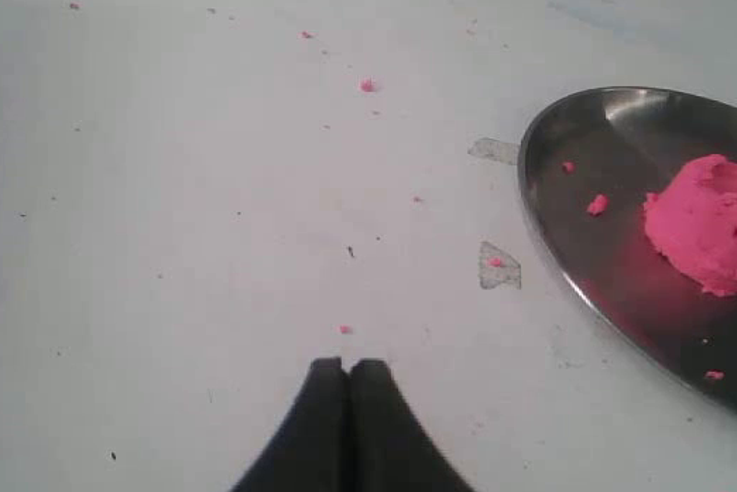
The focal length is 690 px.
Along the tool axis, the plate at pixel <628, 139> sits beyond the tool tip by 32.1 cm.
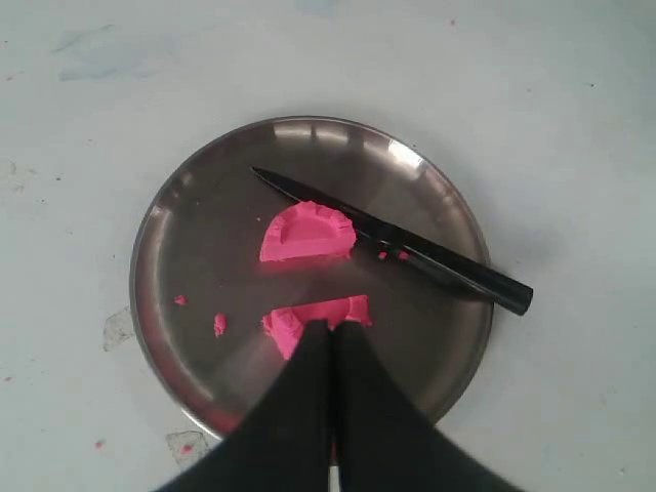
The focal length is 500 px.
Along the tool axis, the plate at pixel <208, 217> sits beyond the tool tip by 26.0 cm.
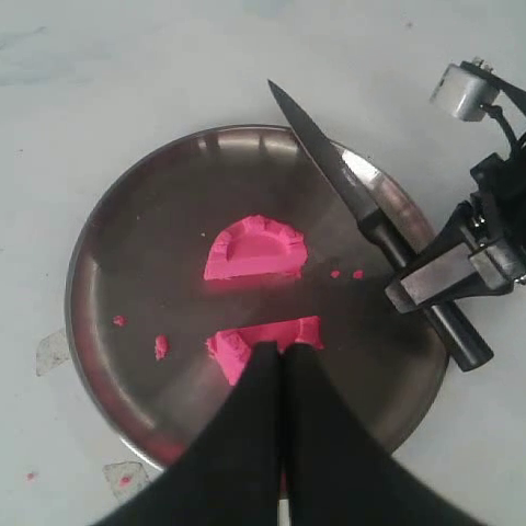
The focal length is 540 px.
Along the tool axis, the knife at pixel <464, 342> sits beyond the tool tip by 18.2 cm.
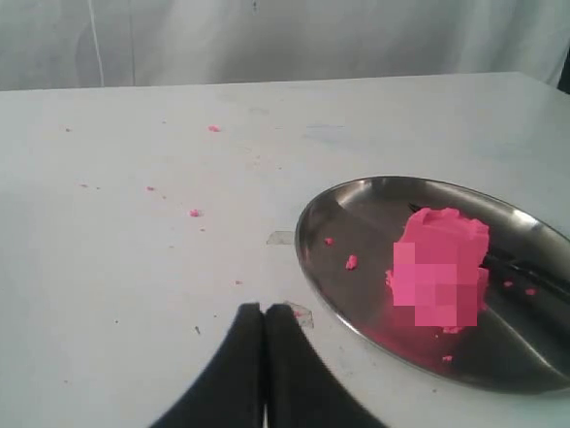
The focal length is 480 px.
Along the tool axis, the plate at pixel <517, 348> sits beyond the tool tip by 18.3 cm.
